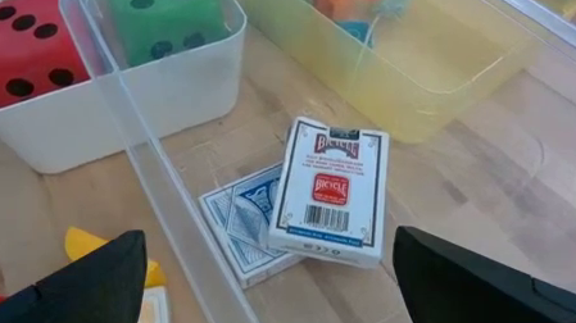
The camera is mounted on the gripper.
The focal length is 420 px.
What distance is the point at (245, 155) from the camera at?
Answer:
Looks like 32.6 cm.
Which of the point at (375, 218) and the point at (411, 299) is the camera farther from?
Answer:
The more distant is the point at (375, 218).
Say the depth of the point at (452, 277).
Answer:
Its depth is about 8.6 cm.
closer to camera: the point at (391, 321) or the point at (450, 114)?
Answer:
That would be the point at (391, 321).
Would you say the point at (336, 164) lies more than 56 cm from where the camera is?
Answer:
Nope
